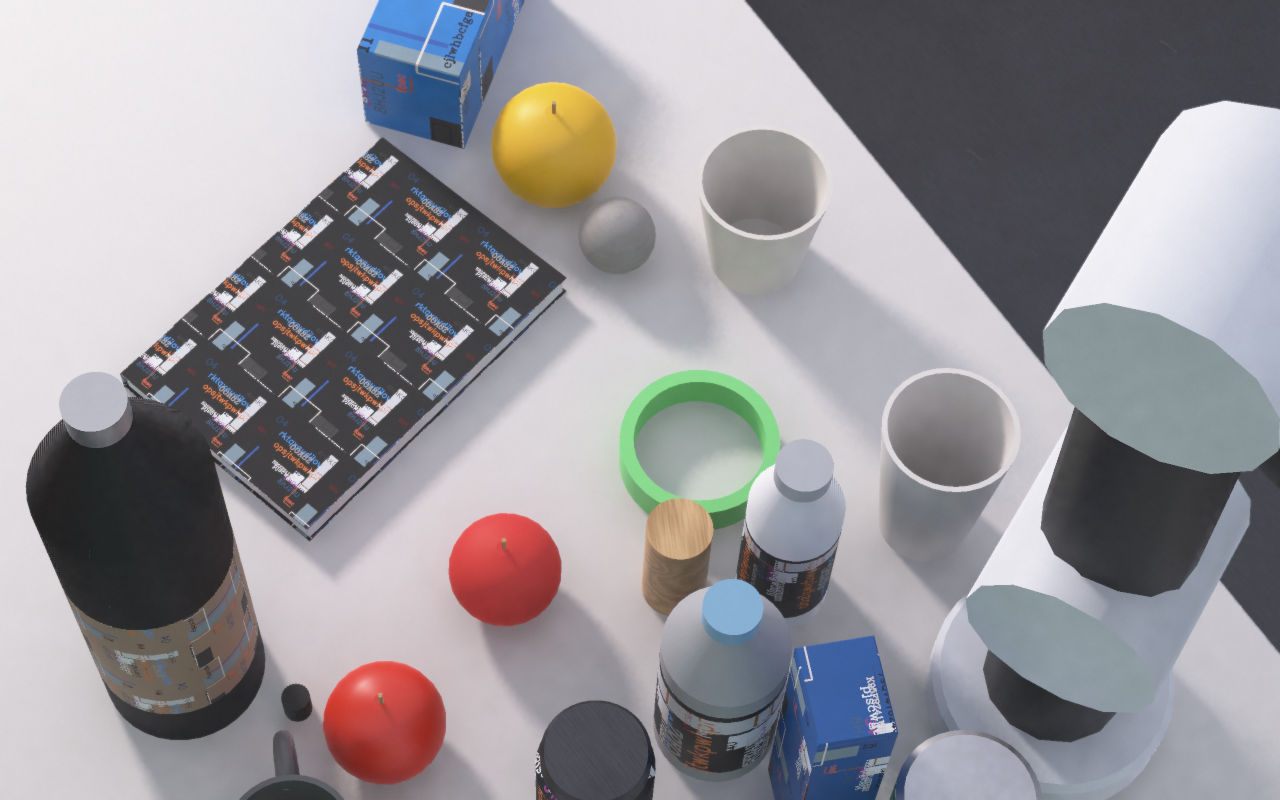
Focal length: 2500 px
Q1. Compute the depth of the book at column 346, row 335 in camera coordinates. Roughly is fine.
A1. The book at column 346, row 335 appears at a camera distance of 1.5 meters.

Q2. Please estimate how far the bottle at column 721, row 681 lies from point column 578, row 173. Roughly is fine.
A2. distance from the bottle at column 721, row 681 to point column 578, row 173 is roughly 0.4 meters

Q3. The cylinder at column 675, row 553 farther than point column 1081, row 604 by? Roughly is fine.
A3. The distance from the camera to the cylinder at column 675, row 553 exceeds that to point column 1081, row 604 by 0.2 meters.

Q4. Tell me the distance from the camera to the bottle at column 721, row 681. Roughly is fine.
A4. In this image, the depth of the bottle at column 721, row 681 is roughly 1.2 meters.

